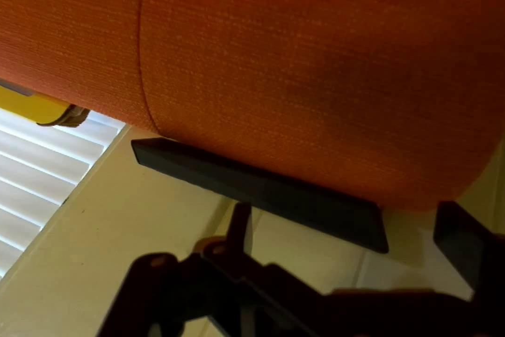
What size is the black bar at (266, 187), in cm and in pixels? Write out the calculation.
True size ≈ 17.8 cm
Edge pixels: (134, 139), (384, 230)
Apparent size = √((384 - 134)² + (230 - 139)²) = 266 px
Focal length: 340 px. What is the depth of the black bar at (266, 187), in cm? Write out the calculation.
Distance from the camera = focal length × true size / apparent size = 340 × 17.8 / 266 = 22.8 cm
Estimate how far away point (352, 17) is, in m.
0.166
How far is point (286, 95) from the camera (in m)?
0.184
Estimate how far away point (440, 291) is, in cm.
22.9
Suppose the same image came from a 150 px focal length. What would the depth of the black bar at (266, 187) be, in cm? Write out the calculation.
Distance from the camera = focal length × true size / apparent size = 150 × 17.8 / 266 = 10.0 cm
